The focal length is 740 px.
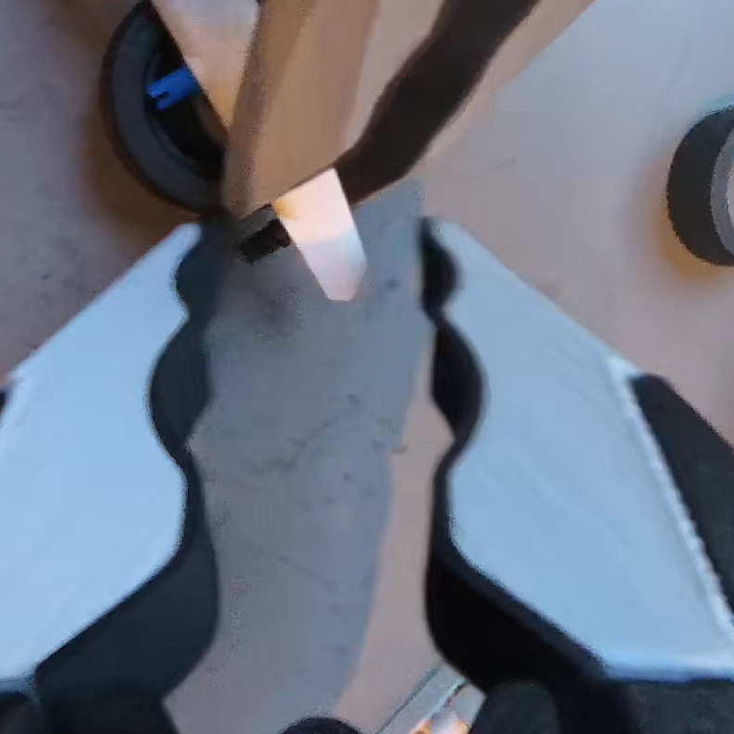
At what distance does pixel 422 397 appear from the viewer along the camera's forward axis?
0.184m

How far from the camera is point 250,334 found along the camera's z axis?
16.4cm

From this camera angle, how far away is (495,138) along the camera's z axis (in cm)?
17.4

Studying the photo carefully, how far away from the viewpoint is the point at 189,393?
0.102m

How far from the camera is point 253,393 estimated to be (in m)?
0.167
